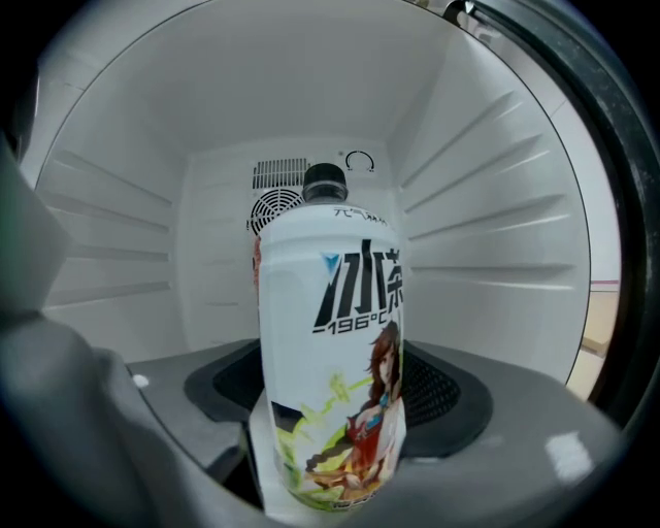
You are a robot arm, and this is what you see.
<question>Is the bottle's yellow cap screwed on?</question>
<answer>The cap is black, not yellow; it's on.</answer>
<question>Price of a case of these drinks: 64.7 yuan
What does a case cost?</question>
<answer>64.7 yuan</answer>
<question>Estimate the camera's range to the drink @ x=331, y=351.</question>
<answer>About 0.053 m.</answer>
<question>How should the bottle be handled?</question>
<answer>Grip it firmly around the middle without crushing it, and keep it upright.</answer>
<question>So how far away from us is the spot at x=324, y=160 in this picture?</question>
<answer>About 0.205 m.</answer>
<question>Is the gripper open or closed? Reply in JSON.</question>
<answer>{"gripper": "open"}</answer>
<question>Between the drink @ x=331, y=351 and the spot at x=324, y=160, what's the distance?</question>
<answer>About 0.236 m.</answer>
